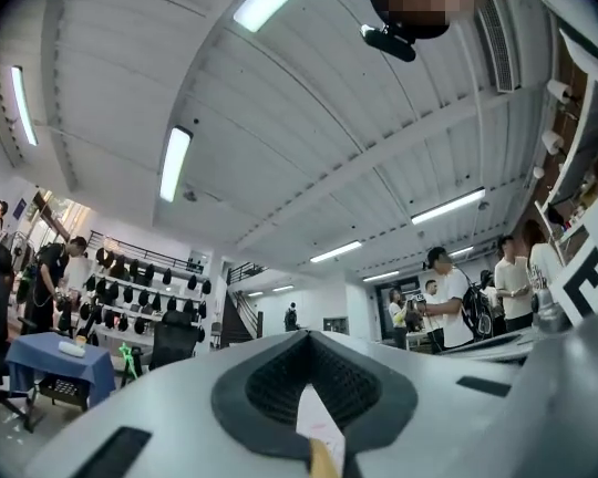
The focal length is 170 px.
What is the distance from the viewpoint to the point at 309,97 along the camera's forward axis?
1368 mm

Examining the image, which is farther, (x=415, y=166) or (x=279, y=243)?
(x=279, y=243)

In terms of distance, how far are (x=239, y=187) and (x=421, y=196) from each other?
9.762 ft

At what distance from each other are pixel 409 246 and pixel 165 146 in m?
5.39

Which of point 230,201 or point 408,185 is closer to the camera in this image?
point 408,185

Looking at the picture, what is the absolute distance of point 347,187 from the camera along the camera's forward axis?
2412 millimetres

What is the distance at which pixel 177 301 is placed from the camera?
2.50 m

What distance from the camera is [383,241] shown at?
3.74m

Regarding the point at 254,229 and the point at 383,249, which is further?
the point at 383,249

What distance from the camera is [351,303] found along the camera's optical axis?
16.490ft

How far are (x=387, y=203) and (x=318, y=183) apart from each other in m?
1.29

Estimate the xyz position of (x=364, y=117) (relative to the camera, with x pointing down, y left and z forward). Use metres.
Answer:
(-1.300, -0.677, 1.498)

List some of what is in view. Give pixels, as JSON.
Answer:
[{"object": "container", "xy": [323, 469]}]

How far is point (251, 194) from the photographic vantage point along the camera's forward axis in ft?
8.46

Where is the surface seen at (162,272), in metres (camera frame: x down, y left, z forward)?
(0.545, 2.362, 2.415)

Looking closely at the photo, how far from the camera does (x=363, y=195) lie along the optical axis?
2.53 metres

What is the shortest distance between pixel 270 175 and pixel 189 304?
247.0 cm

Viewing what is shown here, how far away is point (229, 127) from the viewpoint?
1.62 m
